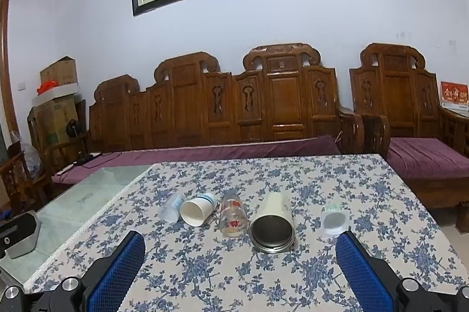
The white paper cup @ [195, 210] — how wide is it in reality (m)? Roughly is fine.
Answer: roughly 0.06 m
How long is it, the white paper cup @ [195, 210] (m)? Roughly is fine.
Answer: 0.10 m, roughly.
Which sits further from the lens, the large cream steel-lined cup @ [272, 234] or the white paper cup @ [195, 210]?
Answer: It would be the white paper cup.
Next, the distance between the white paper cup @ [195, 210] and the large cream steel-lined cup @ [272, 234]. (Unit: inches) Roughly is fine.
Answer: approx 8 in
